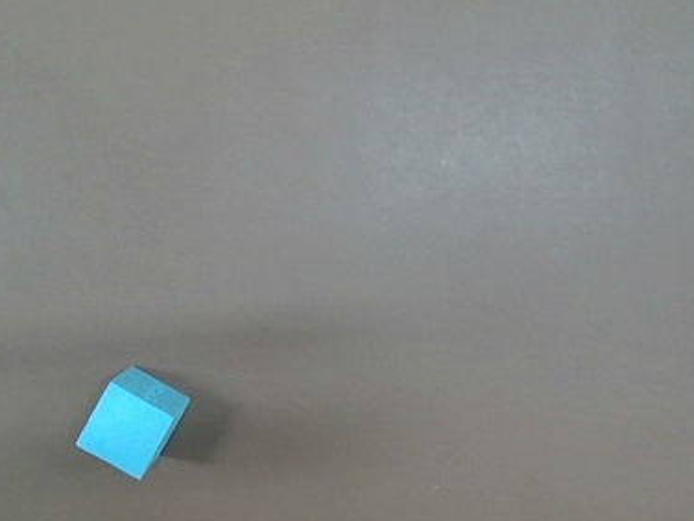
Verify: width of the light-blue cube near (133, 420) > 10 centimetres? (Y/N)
N.
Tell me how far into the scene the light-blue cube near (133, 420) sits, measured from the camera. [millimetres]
The light-blue cube near (133, 420) sits about 565 millimetres away.
